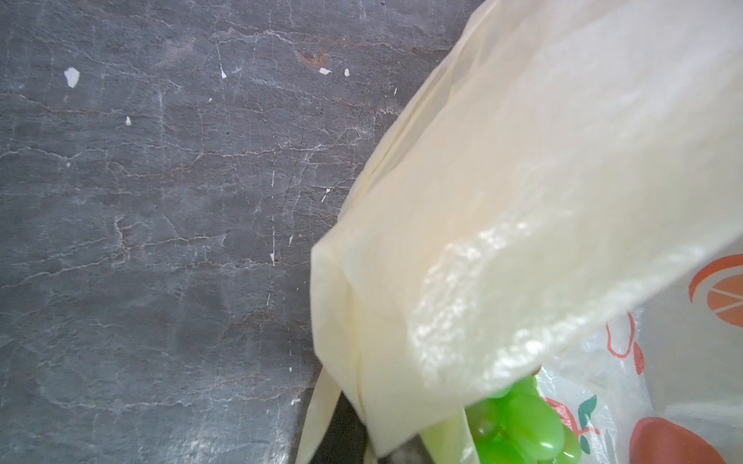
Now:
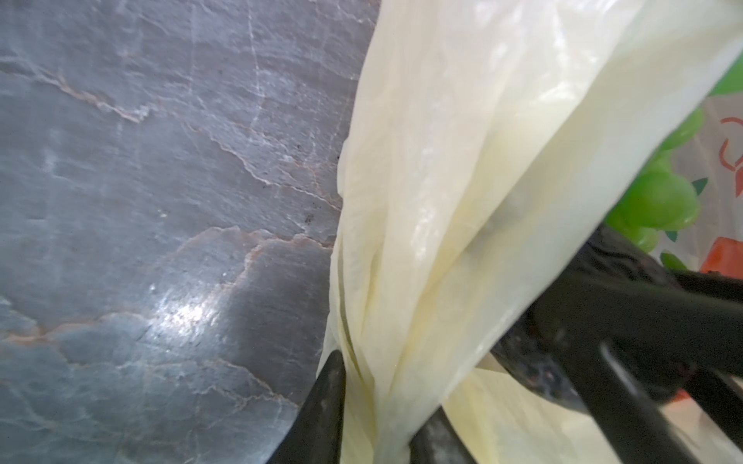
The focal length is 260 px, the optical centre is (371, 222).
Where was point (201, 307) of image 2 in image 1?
out of view
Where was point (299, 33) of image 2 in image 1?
[179, 435]
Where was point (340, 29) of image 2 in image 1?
[213, 414]
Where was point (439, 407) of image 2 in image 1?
out of view
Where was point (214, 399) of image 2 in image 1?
out of view
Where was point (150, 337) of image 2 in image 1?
out of view
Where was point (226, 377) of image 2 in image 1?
out of view
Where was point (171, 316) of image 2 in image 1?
out of view
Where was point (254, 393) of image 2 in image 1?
out of view
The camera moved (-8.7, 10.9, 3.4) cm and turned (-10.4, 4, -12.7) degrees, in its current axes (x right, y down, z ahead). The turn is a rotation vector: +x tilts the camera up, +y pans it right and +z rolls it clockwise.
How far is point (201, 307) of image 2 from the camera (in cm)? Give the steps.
Match in image 1: out of view, so can't triangulate
Estimated depth ≈ 8.6 cm
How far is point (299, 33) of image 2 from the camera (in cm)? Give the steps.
Match in image 1: (179, 435)
Lens distortion: small, but non-square pixels can throw off triangulation
Estimated depth ≈ 9.1 cm
